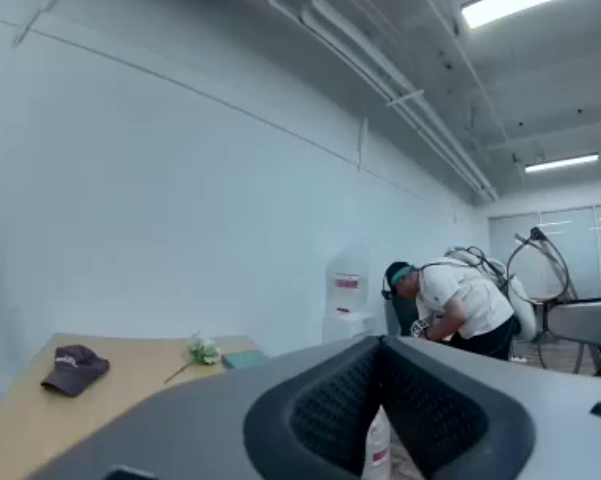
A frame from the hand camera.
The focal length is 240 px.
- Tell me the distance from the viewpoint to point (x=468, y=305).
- 1.08 metres
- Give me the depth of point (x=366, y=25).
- 2.04 metres
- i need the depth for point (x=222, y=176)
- 1.66 metres
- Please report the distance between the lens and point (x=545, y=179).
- 3.25 metres
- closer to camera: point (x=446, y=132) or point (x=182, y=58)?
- Point (x=182, y=58)
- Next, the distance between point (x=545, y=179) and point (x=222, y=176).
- 6.03 metres
